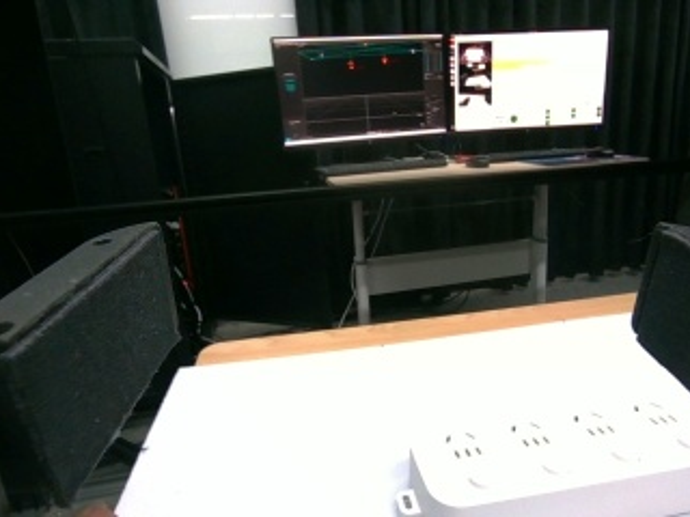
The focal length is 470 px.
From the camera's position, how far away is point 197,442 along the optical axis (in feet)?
1.17

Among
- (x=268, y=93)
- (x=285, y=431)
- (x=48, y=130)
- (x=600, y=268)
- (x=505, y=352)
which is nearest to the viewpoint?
(x=285, y=431)

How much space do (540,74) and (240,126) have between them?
1.24 metres

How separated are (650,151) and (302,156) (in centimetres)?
189.8

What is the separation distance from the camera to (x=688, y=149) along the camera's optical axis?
2473mm

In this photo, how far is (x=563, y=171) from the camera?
1319 millimetres

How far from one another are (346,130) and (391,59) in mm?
312

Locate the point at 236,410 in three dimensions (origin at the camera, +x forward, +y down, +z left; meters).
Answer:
(0.396, 0.127, 0.091)

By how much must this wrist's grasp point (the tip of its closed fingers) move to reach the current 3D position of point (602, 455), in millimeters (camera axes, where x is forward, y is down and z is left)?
(147, 110, -131)

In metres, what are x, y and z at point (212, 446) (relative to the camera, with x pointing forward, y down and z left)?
(0.349, 0.139, 0.097)

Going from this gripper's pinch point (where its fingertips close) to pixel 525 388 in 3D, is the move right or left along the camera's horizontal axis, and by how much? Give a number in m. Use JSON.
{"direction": "right", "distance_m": 0.137}

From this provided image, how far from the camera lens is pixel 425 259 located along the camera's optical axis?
2.02 m

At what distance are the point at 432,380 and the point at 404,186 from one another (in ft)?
2.89

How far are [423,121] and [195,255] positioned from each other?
119.6 cm

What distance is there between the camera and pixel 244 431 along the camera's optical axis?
36.5 cm

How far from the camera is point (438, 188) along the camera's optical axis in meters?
1.26

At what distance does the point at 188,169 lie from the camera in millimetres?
2120

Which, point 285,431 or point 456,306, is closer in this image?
point 285,431

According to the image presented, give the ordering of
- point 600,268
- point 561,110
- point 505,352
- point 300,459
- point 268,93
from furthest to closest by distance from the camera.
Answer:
point 600,268 → point 268,93 → point 561,110 → point 505,352 → point 300,459

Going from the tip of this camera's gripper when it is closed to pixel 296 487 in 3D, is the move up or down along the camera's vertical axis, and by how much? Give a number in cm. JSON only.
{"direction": "down", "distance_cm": 14.5}

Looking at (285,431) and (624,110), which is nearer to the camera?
(285,431)

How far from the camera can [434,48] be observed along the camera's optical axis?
5.765ft

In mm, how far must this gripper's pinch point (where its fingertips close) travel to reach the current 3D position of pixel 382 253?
2357

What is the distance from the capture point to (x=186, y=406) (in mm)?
407

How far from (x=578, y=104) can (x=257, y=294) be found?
158.8cm

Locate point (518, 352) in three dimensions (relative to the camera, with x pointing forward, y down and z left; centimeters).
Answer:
(45.1, 9.2, -17.1)

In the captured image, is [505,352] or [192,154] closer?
[505,352]
